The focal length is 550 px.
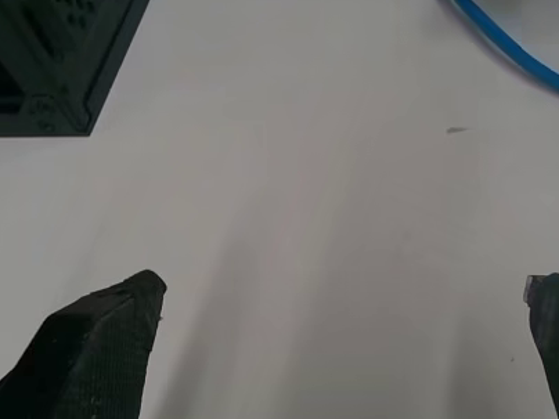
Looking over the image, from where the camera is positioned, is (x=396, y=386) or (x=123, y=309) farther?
(x=396, y=386)

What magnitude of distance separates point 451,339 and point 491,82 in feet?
0.34

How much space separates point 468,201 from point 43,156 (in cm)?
16.4

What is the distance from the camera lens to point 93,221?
0.20 meters

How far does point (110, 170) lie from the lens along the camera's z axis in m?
0.21

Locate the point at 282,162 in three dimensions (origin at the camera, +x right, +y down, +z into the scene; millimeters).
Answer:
(1, -17, 198)

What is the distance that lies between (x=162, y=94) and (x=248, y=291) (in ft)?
0.35

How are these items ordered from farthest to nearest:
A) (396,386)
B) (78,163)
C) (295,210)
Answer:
1. (78,163)
2. (295,210)
3. (396,386)

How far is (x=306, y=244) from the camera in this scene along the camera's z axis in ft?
0.58

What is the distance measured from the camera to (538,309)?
0.306 feet

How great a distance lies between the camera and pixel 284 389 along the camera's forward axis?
0.15 meters

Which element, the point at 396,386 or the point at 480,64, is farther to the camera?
the point at 480,64

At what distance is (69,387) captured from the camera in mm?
65

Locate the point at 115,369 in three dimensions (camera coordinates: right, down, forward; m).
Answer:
(-0.024, 0.024, 0.079)

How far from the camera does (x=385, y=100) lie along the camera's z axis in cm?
20.5

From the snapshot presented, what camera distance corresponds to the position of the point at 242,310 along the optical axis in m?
0.17

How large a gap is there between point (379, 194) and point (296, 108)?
5.3 centimetres

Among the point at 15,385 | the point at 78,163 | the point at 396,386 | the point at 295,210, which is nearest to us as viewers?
the point at 15,385

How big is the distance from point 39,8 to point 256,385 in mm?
148

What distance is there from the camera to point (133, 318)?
89 mm

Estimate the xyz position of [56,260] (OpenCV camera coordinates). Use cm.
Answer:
(-7.8, 1.8, 19.2)

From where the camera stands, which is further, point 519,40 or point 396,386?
point 519,40

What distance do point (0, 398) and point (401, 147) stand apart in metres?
0.15
